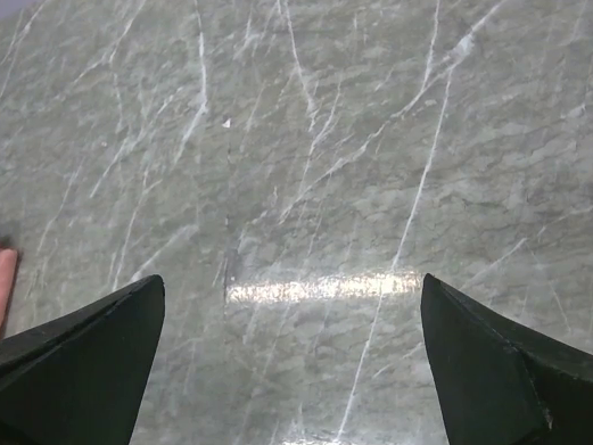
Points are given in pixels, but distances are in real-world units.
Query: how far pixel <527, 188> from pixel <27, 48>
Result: 69.6 cm
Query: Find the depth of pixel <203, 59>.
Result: 49.6 cm
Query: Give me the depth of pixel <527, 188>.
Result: 32.0 cm
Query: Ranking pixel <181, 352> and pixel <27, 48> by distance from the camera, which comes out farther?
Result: pixel <27, 48>
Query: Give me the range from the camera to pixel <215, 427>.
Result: 38.6 cm
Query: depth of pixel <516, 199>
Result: 32.1 cm
